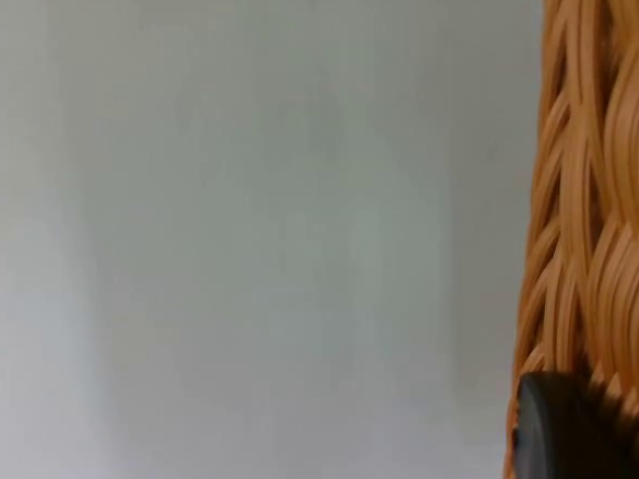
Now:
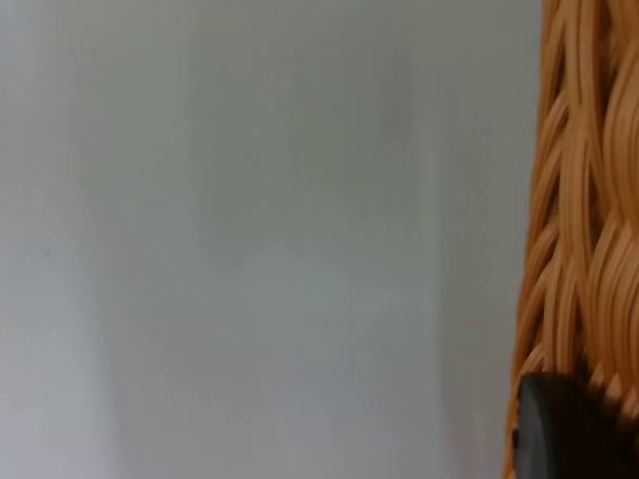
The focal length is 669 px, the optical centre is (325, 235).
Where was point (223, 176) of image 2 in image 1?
[108, 242]
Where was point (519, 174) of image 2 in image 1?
[413, 230]
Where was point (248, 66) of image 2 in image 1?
[131, 139]
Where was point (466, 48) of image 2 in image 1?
[355, 114]
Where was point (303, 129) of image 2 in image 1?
[189, 196]
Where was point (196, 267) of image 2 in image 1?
[82, 327]
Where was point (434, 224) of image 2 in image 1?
[326, 279]
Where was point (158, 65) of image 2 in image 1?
[39, 143]
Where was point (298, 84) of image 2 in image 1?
[182, 155]
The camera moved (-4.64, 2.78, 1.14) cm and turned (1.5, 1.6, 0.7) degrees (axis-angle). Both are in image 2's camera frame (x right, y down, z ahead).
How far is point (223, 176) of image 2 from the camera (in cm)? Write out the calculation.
Match in image 1: (108, 242)
Lens distortion: small
Corrected for the turn = (108, 242) rotated by (-1.5, -1.6, -0.7) degrees = (87, 262)
Disparity in x = 87 - 223 = -136 px
Pixels from centre = 87 - 325 = -238 px
Depth = (focal length * move right - pixels from centre * move ahead) / disparity = (669 * (-4.64) - (-238) * 1.14) / (-136) = (-3104.16 - (-271.32)) / (-136) = -2832.84 / (-136) = 20.8 cm
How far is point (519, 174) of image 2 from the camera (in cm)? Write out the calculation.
Match in image 1: (413, 230)
Lens distortion: small
Corrected for the turn = (413, 230) rotated by (-1.5, -1.6, -0.7) degrees = (394, 247)
Disparity in x = 394 - 519 = -125 px
Pixels from centre = 394 - 325 = 69 px
Depth = (focal length * move right - pixels from centre * move ahead) / disparity = (669 * (-4.64) - 69 * 1.14) / (-125) = (-3104.16 - 78.66) / (-125) = -3182.82 / (-125) = 25.5 cm
